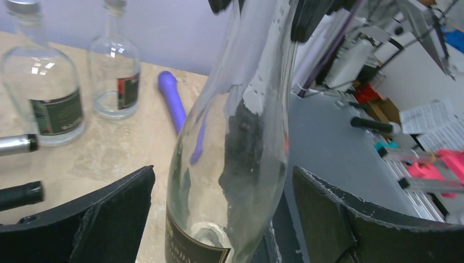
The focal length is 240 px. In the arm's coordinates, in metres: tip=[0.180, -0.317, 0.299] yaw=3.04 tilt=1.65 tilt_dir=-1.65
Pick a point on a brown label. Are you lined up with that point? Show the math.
Brown label: at (184, 250)
Going straight down, the gripper lands at: (223, 172)
Gap right in the picture ≈ -0.011 m
Gap up in the picture ≈ -0.026 m
Picture right, in the arm's axes = (cos(yaw), sin(yaw)) = (cos(3.04), sin(3.04)) = (-0.995, 0.101)
Picture up, in the arm's axes = (-sin(yaw), cos(yaw)) = (-0.101, -0.995)
Move = gap right × picture right + gap up × picture up = -0.011 × (-0.995, 0.101) + (-0.026) × (-0.101, -0.995) = (0.014, 0.025) m
New position = tip + move = (0.180, -0.317) + (0.014, 0.025) = (0.194, -0.292) m
Length of the move = √(0.014² + 0.025²) = 0.029 m
Lined up (within 0.02 m)? 0.029 ≥ 0.02, so no
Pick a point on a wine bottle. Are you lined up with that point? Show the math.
Wine bottle: at (226, 182)
Going straight down, the gripper lands at: (223, 172)
Gap right in the picture ≈ -0.002 m
Gap up in the picture ≈ -0.016 m
Picture right, in the arm's axes = (cos(yaw), sin(yaw)) = (cos(3.04), sin(3.04)) = (-0.995, 0.101)
Picture up, in the arm's axes = (-sin(yaw), cos(yaw)) = (-0.101, -0.995)
Move = gap right × picture right + gap up × picture up = -0.002 × (-0.995, 0.101) + (-0.016) × (-0.101, -0.995) = (0.004, 0.016) m
New position = tip + move = (0.180, -0.317) + (0.004, 0.016) = (0.184, -0.301) m
Length of the move = √(0.004² + 0.016²) = 0.016 m
Lined up (within 0.02 m)? 0.016 < 0.02, so yes
